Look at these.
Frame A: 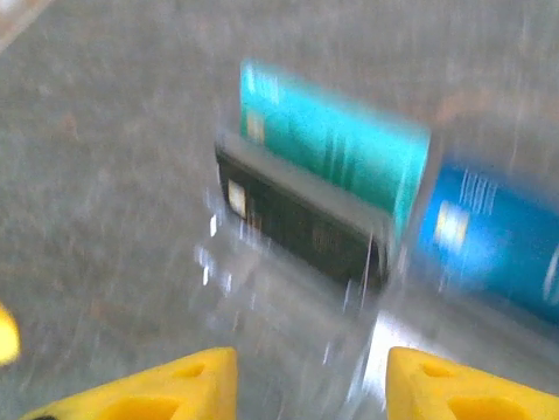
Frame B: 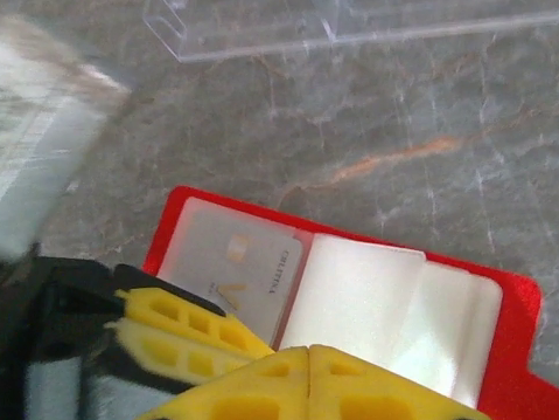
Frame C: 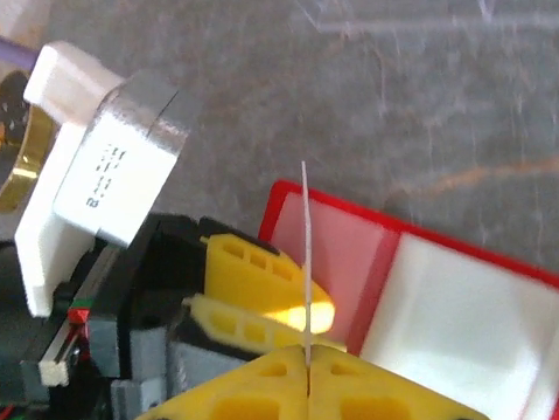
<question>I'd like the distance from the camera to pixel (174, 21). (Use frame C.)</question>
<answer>~35.9cm.</answer>
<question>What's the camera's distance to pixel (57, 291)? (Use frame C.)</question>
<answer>~15.3cm.</answer>
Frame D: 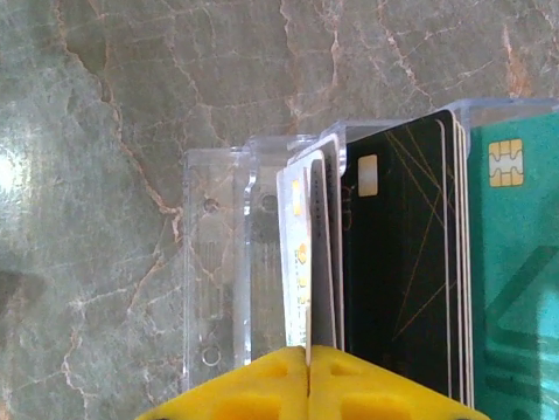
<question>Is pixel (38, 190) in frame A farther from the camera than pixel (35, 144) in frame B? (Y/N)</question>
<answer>Y.</answer>
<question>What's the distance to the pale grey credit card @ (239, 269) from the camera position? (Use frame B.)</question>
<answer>~19.1cm.</answer>
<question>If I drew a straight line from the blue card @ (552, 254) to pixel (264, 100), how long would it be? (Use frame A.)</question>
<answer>~12.5cm.</answer>
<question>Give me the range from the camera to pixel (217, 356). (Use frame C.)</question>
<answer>~13.8cm.</answer>
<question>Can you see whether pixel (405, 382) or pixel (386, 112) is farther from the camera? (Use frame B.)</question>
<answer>Pixel (386, 112).</answer>
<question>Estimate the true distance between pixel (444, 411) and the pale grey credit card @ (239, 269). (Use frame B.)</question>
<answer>~13.3cm.</answer>
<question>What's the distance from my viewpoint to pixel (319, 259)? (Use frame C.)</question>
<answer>~22.1cm.</answer>
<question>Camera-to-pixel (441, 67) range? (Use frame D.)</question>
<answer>~19.8cm.</answer>
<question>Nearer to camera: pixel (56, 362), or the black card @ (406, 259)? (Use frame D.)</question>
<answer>The black card @ (406, 259).</answer>
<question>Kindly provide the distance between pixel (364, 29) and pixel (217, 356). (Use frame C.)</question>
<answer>~18.0cm.</answer>
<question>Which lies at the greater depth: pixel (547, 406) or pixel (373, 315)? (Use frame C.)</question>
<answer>Pixel (373, 315).</answer>
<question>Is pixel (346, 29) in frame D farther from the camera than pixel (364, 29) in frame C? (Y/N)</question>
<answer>N.</answer>
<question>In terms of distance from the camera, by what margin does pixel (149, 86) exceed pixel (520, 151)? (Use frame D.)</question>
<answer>~9.4cm.</answer>
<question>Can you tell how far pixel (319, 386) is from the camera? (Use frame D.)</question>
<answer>~7.3cm.</answer>
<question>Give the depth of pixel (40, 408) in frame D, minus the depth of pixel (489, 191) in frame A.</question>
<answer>5.0cm.</answer>
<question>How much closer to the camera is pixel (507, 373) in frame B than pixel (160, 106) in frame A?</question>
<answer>23.0cm.</answer>
